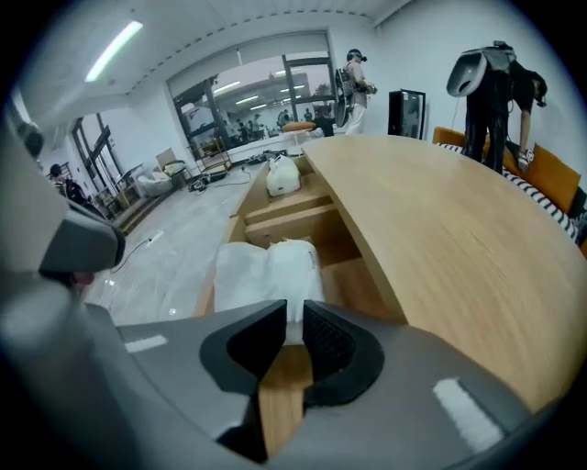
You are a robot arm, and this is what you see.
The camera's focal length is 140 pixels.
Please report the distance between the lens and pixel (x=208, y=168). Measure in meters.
Roughly 2.601m from the viewpoint.
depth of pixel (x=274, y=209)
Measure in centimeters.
I'd estimate 24.1cm.
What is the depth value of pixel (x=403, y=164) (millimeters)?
That's 171mm.
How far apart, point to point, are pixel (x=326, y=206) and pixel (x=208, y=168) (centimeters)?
Roughly 338.2cm.
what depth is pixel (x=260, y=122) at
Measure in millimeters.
It's roughly 2433mm from the lens.
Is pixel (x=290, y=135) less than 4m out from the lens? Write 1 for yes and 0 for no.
1
